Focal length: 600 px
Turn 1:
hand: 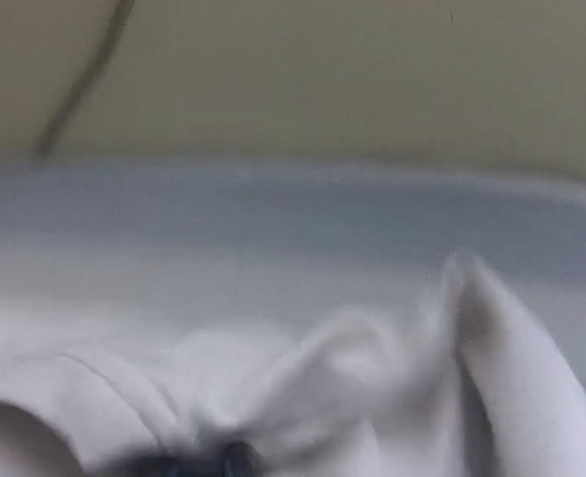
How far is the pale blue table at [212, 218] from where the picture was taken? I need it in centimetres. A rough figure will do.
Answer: 23 centimetres
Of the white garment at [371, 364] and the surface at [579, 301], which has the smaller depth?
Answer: the white garment at [371, 364]
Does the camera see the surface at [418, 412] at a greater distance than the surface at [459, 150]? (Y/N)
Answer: N
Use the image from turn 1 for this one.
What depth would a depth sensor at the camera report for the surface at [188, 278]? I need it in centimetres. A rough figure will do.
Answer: 20 centimetres
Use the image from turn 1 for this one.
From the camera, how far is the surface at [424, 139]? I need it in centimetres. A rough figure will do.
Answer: 37 centimetres
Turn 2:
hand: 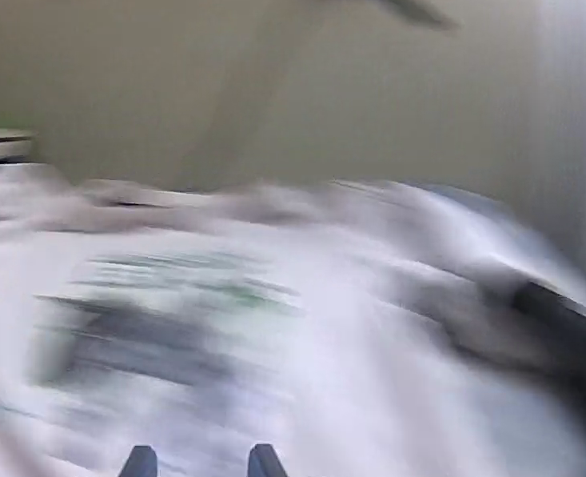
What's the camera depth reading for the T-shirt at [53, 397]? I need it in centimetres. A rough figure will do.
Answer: 27 centimetres
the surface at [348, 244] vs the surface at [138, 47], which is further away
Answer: the surface at [138, 47]
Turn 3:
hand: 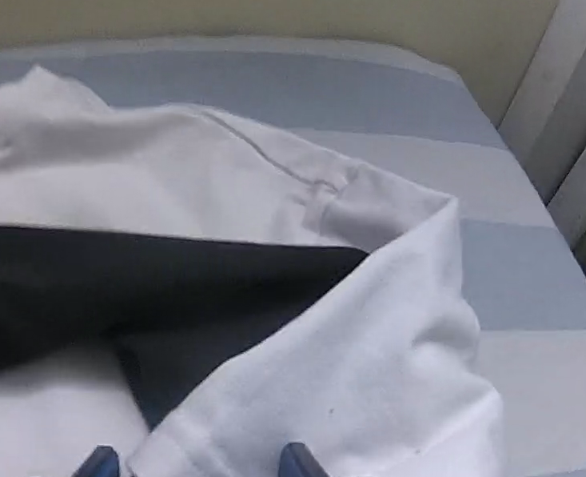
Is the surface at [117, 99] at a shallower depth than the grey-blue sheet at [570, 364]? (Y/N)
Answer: N
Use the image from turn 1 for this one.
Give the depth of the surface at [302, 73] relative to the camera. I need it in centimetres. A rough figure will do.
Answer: 35 centimetres
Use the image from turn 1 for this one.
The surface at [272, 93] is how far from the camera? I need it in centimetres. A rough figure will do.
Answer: 35 centimetres
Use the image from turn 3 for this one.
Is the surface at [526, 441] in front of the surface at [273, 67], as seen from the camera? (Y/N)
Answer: Y
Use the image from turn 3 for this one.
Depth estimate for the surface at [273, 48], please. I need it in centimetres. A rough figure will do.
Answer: 39 centimetres
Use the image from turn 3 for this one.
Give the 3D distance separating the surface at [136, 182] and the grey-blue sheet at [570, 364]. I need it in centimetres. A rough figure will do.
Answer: 21 centimetres
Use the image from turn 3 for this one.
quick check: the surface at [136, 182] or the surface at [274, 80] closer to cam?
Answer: the surface at [136, 182]
